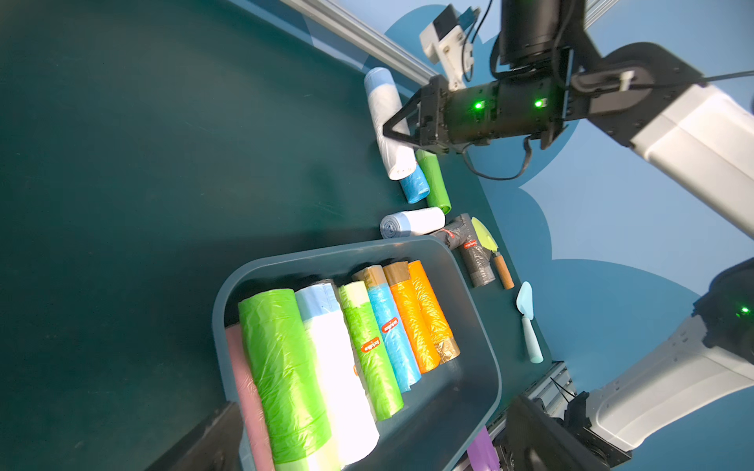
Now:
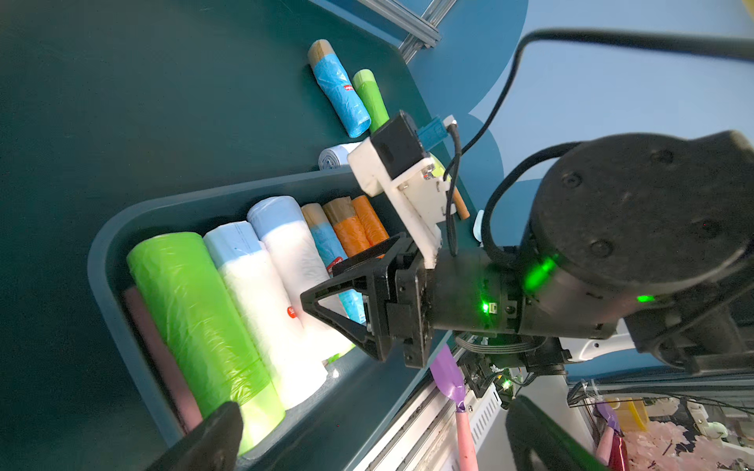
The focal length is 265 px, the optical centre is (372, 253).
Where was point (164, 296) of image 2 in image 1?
[267, 341]
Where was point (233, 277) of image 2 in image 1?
[316, 331]
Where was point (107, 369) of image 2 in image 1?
[200, 391]
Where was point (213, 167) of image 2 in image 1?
[299, 224]
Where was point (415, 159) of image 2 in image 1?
moved
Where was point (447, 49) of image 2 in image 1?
hidden
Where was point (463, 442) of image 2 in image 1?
out of view
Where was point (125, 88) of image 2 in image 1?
[248, 158]
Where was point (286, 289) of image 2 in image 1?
[352, 347]
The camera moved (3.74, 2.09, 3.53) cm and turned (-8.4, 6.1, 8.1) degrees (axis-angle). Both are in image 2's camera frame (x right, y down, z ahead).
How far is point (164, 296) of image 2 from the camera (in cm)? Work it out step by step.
Same point in image 1: (267, 341)
Lens distortion: small
Corrected for the turn = (267, 341) rotated by (8.4, -6.1, -8.1) degrees = (249, 318)
Disparity in x = 249 − 164 = 85 px
Pixels from centre = 249 − 372 = -123 px
Depth = (focal length × move right − pixels from centre × move ahead) ÷ disparity = (265 × 3.74 − (-123) × 3.53) ÷ 85 = (991.1 − (-434.19)) ÷ 85 = 1425.29 ÷ 85 = 16.8 cm
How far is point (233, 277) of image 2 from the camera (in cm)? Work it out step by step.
Same point in image 1: (316, 331)
Lens distortion: small
Corrected for the turn = (316, 331) rotated by (8.4, -6.1, -8.1) degrees = (297, 301)
Disparity in x = 297 − 233 = 64 px
Pixels from centre = 297 − 372 = -75 px
Depth = (focal length × move right − pixels from centre × move ahead) ÷ disparity = (265 × 3.74 − (-75) × 3.53) ÷ 64 = (991.1 − (-264.75)) ÷ 64 = 1255.85 ÷ 64 = 19.6 cm
